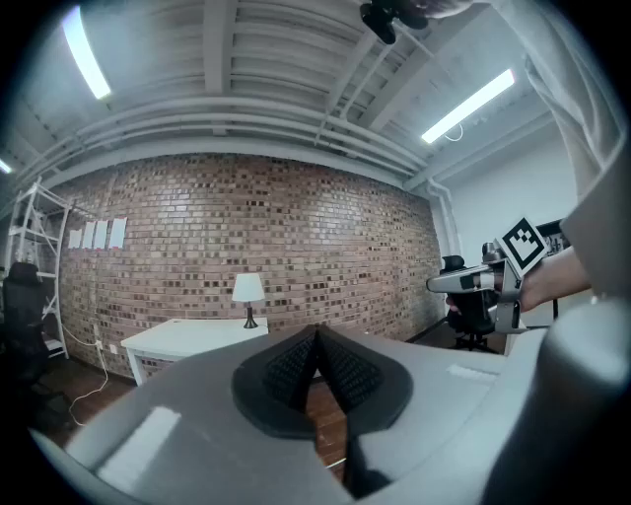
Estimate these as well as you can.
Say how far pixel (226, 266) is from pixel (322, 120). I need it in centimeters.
~164 centimetres
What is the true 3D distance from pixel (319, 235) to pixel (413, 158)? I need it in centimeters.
~181 centimetres
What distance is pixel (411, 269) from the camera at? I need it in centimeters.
~193 centimetres
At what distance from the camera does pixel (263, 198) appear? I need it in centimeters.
~134 centimetres
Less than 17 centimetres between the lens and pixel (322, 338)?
yes
